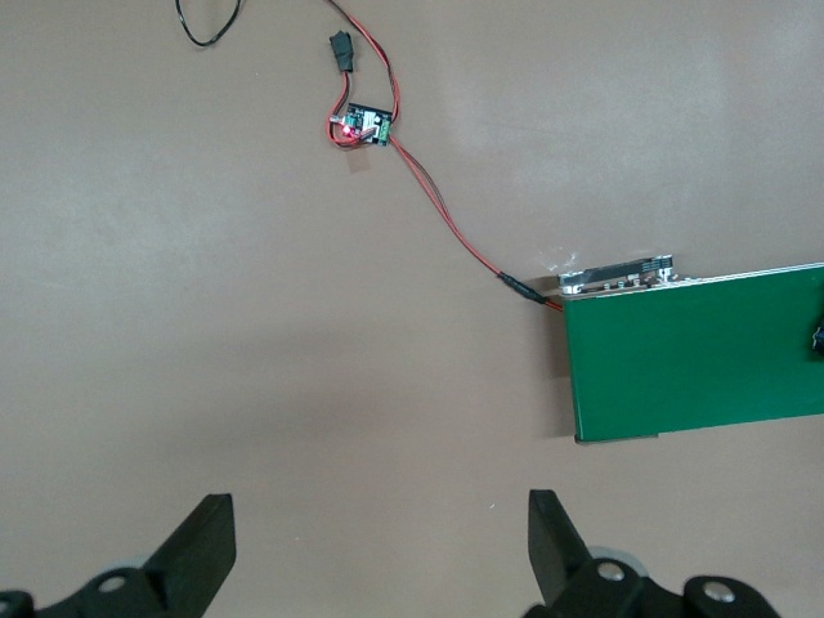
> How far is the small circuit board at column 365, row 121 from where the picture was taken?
about 52.9 cm
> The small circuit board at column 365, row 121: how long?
about 5.2 cm
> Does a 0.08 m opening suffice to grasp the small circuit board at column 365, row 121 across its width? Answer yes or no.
yes
